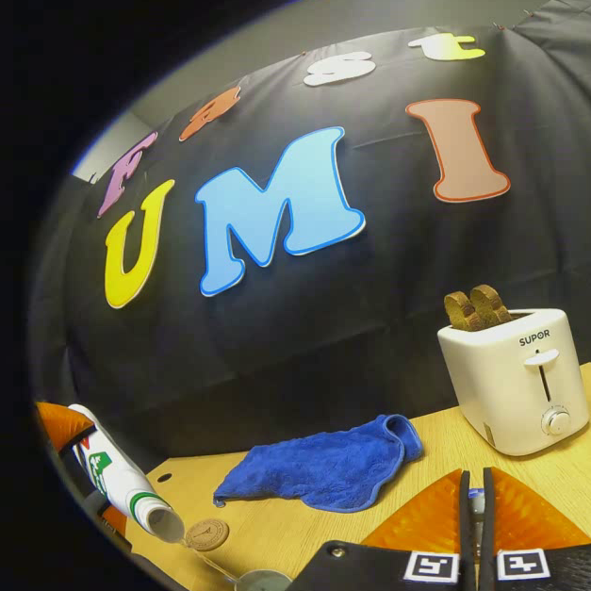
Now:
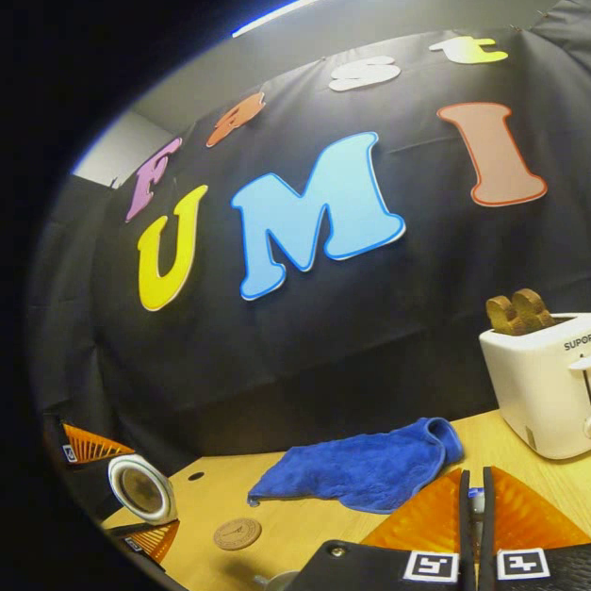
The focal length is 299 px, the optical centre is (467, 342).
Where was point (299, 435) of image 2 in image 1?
[260, 434]
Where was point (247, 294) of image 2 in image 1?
[207, 290]
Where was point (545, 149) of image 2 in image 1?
[511, 146]
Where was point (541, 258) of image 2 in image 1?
[502, 255]
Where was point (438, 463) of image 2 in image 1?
[398, 460]
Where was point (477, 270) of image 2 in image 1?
[437, 267]
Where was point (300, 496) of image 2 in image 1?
[263, 495]
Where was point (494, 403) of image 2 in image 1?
[453, 400]
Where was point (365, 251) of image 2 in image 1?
[324, 246]
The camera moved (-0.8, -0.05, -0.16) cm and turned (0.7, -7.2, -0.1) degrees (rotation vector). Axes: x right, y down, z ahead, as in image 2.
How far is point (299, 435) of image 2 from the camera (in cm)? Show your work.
Same point in image 1: (260, 434)
Lens distortion: too large to triangulate
Depth by eye ≈ 53.0 cm
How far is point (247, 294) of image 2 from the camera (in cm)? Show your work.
Same point in image 1: (207, 290)
Lens distortion: too large to triangulate
Depth by eye ≈ 46.8 cm
